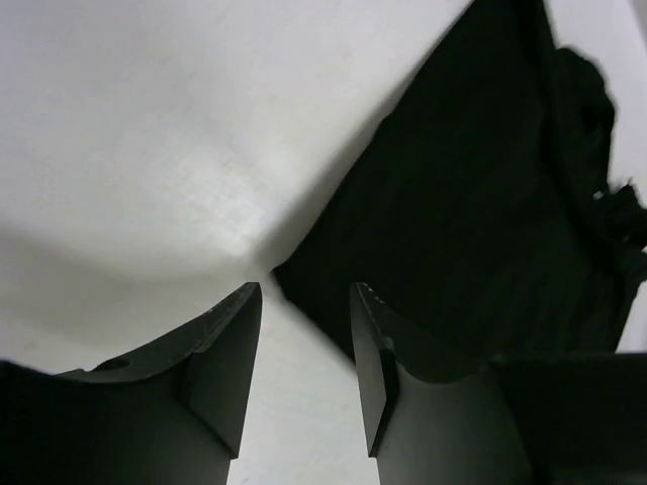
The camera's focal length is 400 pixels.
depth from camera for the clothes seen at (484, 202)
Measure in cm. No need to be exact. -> The depth is 27 cm.
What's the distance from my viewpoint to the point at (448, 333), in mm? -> Roughly 262 mm.
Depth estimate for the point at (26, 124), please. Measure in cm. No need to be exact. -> Looks like 13 cm.
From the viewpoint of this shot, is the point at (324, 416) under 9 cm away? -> No
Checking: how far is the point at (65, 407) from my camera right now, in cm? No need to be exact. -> 4 cm or so.
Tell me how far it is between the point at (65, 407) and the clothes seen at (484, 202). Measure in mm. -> ~269 mm
